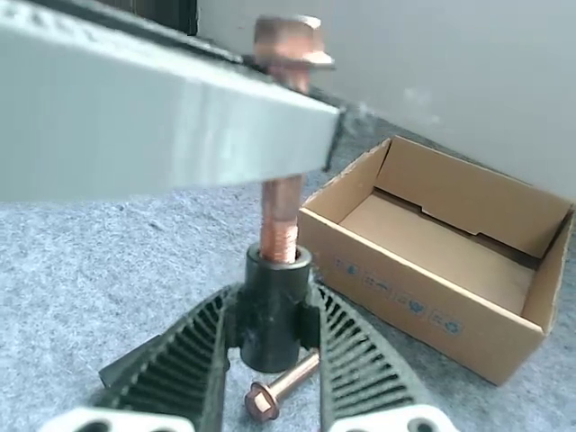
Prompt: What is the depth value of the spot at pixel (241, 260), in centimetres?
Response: 29.4 centimetres, roughly.

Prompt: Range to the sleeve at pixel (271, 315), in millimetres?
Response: Estimated at 106 millimetres.

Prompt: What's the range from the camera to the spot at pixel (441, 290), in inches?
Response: It's roughly 8.9 inches from the lens.

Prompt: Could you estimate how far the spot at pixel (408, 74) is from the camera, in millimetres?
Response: Close to 480 millimetres.

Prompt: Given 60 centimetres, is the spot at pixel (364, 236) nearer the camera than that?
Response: Yes.

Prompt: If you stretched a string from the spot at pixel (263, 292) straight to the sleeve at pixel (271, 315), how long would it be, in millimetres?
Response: Around 7 millimetres.

